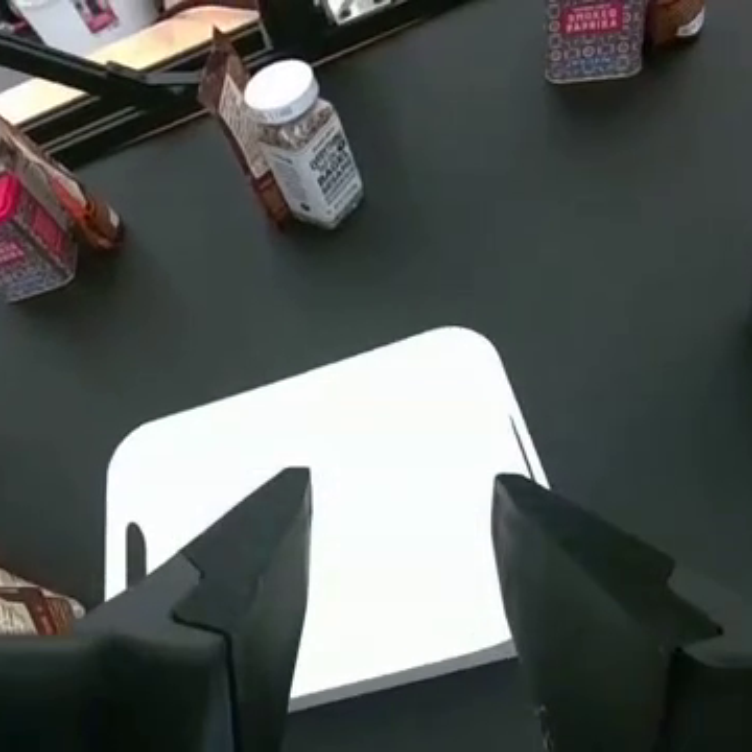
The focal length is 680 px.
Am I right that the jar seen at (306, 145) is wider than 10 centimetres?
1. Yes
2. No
2
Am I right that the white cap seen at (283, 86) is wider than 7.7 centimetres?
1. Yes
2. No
2
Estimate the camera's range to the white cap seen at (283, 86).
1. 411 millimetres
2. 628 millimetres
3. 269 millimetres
1
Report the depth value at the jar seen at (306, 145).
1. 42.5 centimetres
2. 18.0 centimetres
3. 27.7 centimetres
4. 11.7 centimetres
1
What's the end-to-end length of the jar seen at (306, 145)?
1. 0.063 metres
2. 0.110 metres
2
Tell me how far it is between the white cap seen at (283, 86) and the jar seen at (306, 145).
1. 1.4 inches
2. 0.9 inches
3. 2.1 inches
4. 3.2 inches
1
